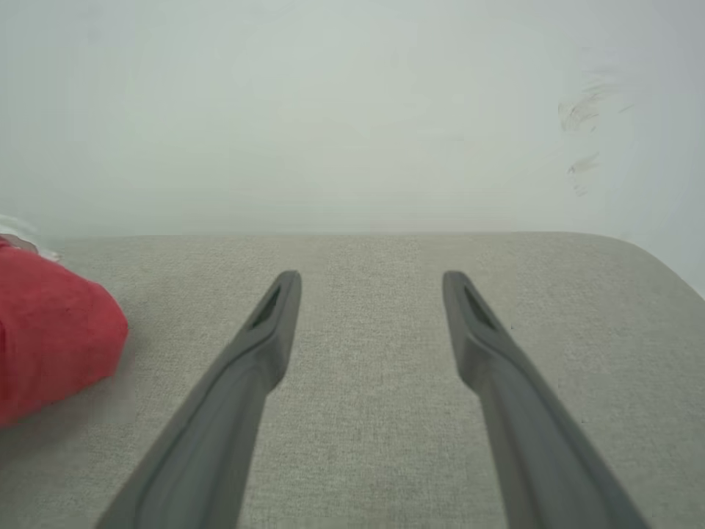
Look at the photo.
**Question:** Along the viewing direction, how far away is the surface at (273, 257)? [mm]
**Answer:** 419

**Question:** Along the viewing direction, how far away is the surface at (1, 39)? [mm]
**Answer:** 538

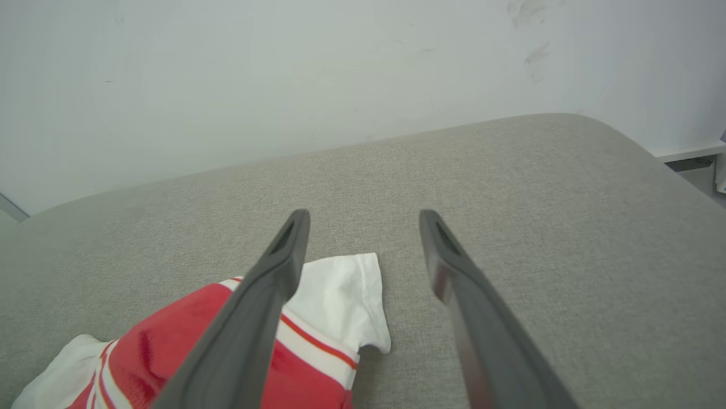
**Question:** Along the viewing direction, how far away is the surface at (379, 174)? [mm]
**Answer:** 349

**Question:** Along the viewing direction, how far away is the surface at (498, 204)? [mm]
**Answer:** 273

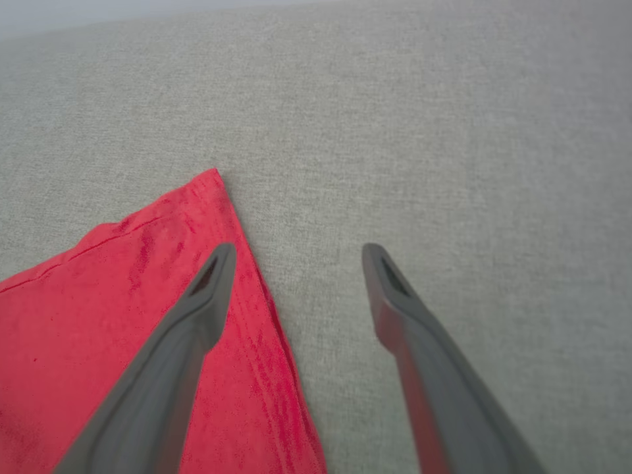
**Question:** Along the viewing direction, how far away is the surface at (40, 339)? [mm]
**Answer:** 168

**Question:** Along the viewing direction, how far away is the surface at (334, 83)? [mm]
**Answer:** 221

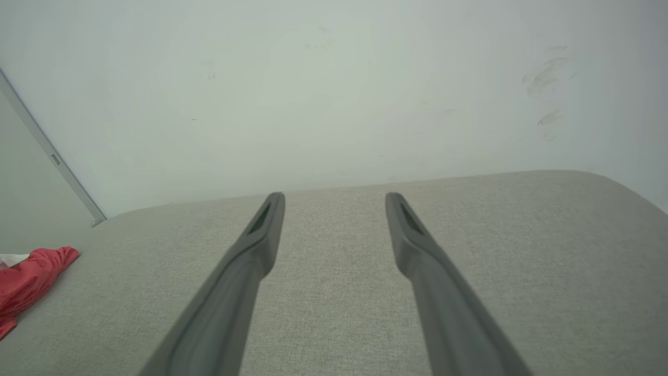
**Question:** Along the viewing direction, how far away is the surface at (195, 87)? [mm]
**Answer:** 645

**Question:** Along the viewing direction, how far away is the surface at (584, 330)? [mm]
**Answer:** 199

